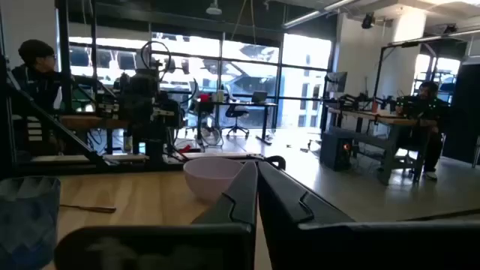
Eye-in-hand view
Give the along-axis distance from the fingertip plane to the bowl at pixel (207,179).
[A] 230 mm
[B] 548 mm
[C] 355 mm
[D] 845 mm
C
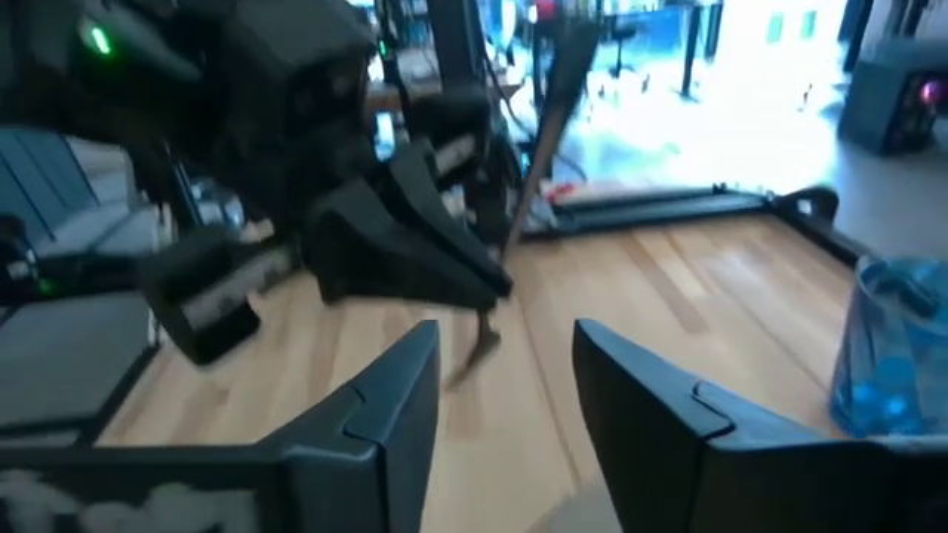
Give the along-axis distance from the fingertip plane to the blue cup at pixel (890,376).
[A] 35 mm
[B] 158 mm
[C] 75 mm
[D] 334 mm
B
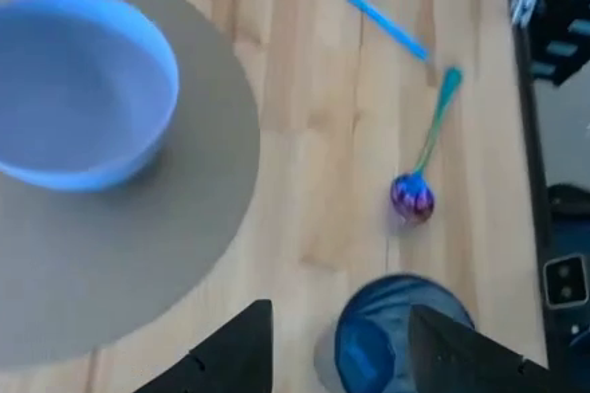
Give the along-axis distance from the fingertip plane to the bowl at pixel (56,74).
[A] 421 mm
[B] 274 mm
B
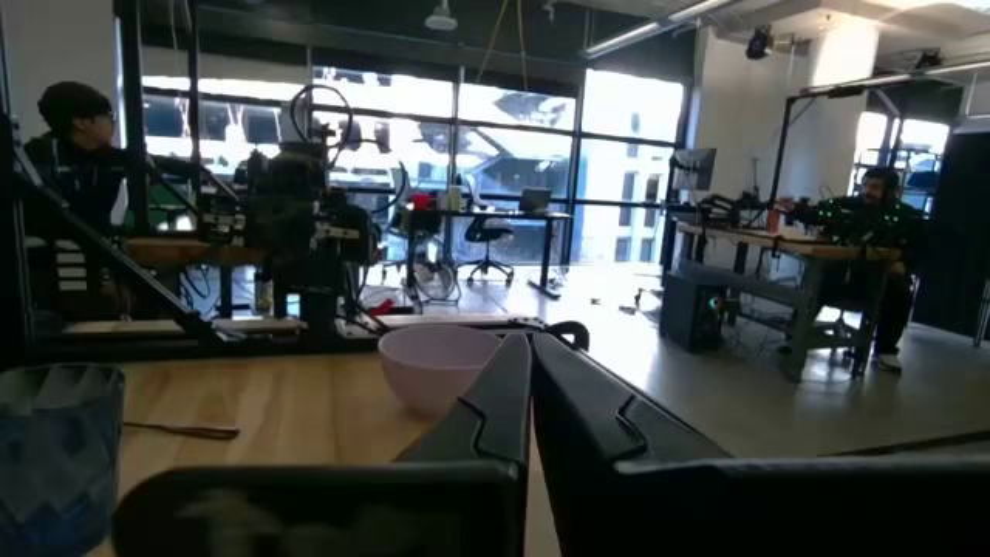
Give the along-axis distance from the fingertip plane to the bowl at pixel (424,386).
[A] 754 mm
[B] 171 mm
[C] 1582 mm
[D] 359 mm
D
